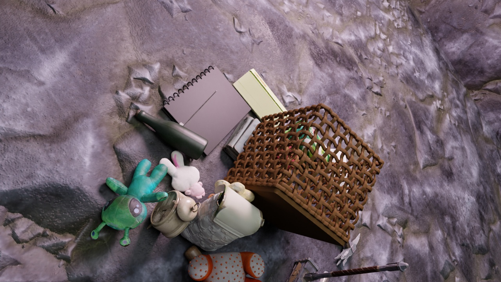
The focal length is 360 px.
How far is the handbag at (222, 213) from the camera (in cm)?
76.1
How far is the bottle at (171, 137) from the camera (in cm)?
82.7
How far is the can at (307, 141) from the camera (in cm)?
108.9
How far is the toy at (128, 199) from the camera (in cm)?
71.5
